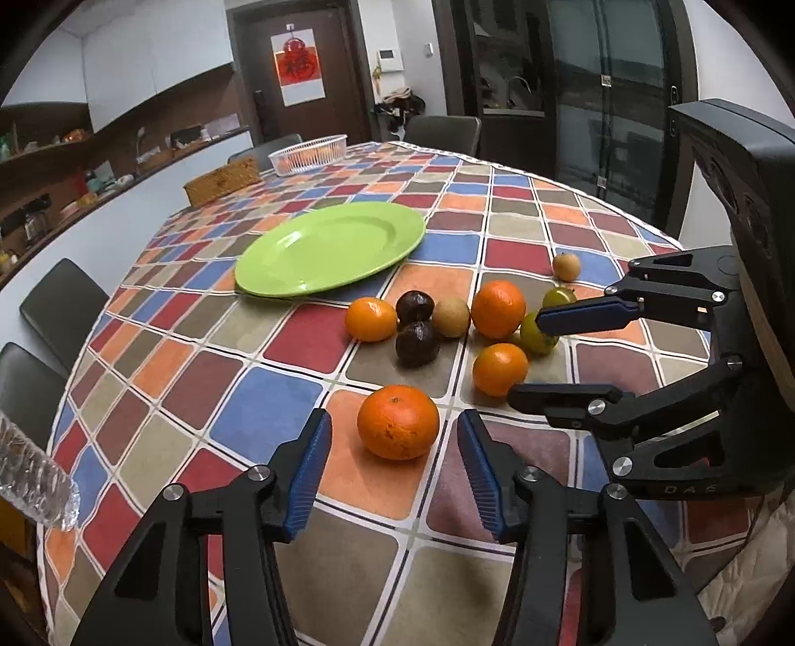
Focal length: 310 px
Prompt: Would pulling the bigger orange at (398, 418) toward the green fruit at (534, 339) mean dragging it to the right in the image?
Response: Yes.

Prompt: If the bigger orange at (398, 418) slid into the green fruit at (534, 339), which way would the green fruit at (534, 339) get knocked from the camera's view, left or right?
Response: Right.

